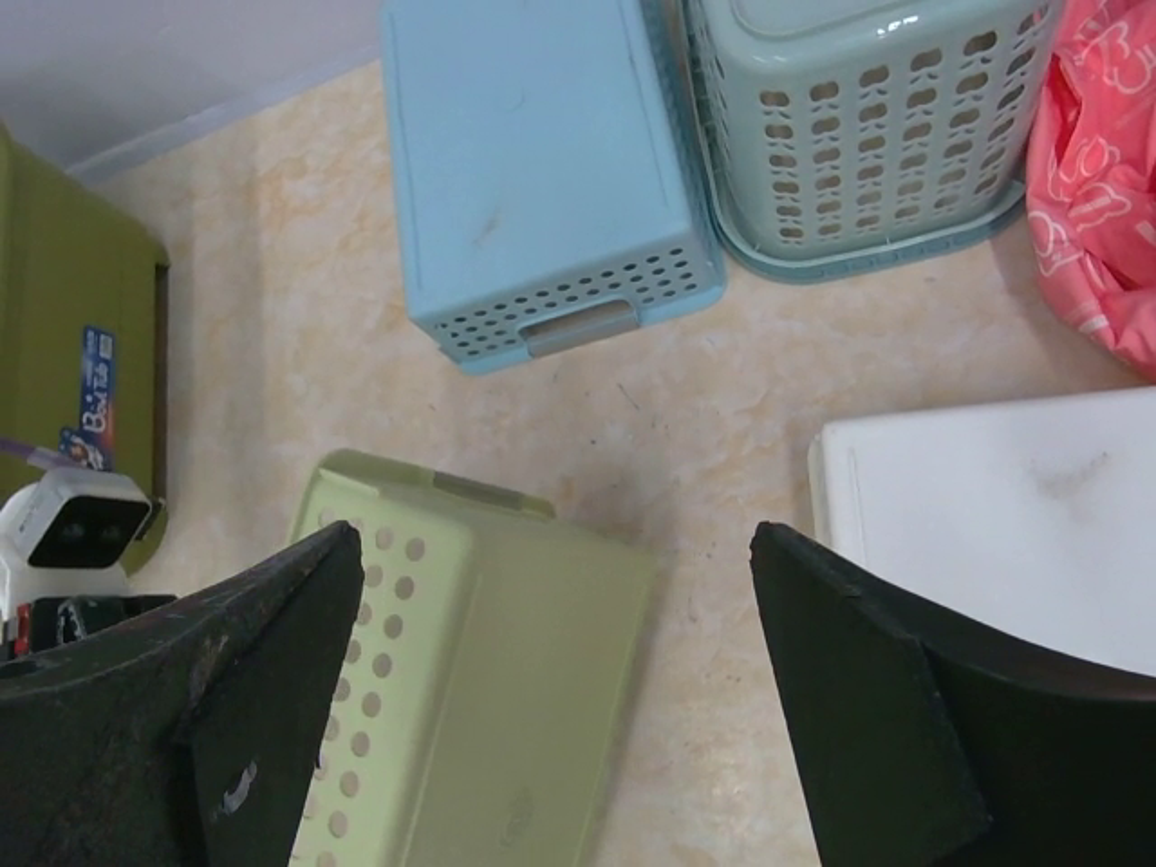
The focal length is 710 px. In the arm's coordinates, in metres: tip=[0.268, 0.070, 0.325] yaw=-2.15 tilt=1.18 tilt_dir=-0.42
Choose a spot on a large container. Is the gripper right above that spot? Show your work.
Large container: at (555, 230)
Going straight down, the gripper lands at: (740, 606)
Offset right in the picture ≈ -0.088 m
Offset up in the picture ≈ 0.221 m
Picture right, in the arm's axes = (cos(yaw), sin(yaw)) = (cos(-2.15), sin(-2.15)) = (-0.547, -0.837)
Picture up, in the arm's axes = (-sin(yaw), cos(yaw)) = (0.837, -0.547)
Move = offset right · picture right + offset up · picture up = -0.088 · (-0.547, -0.837) + 0.221 · (0.837, -0.547) = (0.233, -0.047) m
New position = tip + move = (0.268, 0.070) + (0.233, -0.047) = (0.501, 0.023) m
Length of the move = √(0.233² + (-0.047)²) = 0.238 m
Lined up (within 0.02 m)? 0.238 ≥ 0.02, so no
